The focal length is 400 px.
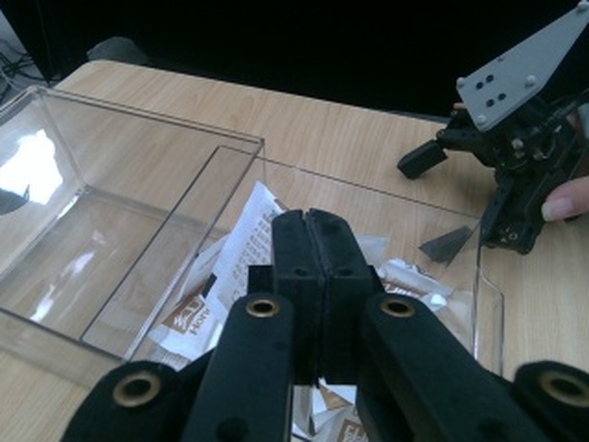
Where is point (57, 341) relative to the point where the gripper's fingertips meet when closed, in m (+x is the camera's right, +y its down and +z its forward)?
(-0.107, 0.046, 0.057)

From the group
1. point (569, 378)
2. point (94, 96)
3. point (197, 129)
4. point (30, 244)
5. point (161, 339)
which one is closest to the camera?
point (569, 378)

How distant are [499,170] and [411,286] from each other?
0.132m

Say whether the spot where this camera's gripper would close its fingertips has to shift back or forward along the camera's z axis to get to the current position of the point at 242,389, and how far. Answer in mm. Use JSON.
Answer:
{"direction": "back", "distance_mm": 60}

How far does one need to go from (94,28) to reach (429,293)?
1307 mm

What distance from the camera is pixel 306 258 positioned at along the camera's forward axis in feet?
0.285

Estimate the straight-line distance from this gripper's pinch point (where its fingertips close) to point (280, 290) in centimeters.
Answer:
3.5

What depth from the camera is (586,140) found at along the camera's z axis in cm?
27.9

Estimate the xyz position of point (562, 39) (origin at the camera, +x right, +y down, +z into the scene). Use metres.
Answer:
(0.158, -0.107, 0.247)

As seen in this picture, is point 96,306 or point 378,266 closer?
point 378,266

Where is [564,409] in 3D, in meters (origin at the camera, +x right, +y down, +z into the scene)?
(0.035, 0.025, 0.054)

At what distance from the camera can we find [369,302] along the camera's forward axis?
75 mm

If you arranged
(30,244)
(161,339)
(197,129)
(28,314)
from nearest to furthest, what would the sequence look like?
(161,339), (197,129), (28,314), (30,244)

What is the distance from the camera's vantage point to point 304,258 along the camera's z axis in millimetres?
87

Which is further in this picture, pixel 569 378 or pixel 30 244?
pixel 30 244

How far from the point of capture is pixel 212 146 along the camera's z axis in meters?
0.267

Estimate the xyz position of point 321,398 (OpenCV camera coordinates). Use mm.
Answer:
(13, 88, 198)

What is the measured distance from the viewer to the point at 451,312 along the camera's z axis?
0.236 m

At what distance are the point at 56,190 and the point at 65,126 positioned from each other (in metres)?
0.070

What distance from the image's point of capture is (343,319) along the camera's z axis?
0.265ft

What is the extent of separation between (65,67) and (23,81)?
1.123 feet

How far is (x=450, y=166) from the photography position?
0.407 metres

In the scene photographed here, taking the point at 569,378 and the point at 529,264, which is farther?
the point at 529,264

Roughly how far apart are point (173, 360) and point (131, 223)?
0.161 m

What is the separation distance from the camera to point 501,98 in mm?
268

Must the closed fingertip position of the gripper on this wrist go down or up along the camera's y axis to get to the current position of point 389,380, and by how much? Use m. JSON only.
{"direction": "down", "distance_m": 0.018}

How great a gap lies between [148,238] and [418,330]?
302mm
